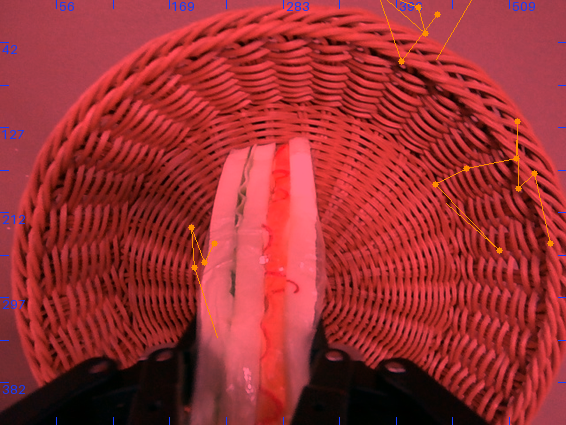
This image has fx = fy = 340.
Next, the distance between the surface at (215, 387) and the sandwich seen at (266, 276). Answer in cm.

around 4.6 centimetres

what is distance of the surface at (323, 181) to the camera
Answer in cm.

around 20.8 centimetres

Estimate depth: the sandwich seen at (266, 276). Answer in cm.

around 14.5 centimetres

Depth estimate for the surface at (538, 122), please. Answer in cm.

around 21.5 centimetres

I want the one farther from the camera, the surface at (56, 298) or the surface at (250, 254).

the surface at (56, 298)

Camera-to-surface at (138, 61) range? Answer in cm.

around 15.9 centimetres

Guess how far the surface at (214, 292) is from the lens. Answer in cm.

around 14.4 centimetres

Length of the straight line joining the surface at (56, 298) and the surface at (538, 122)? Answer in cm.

around 30.7 centimetres

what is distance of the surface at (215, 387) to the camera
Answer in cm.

around 12.7 centimetres

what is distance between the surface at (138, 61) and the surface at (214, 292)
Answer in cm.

around 11.2 centimetres

